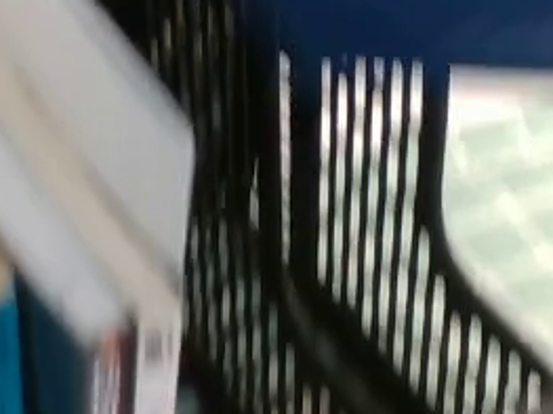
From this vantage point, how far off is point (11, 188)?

33.6 cm

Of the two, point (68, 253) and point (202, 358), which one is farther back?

point (202, 358)

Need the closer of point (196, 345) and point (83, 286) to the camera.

point (83, 286)

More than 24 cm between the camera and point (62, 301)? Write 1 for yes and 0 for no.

1

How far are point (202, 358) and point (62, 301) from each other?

25.7 cm

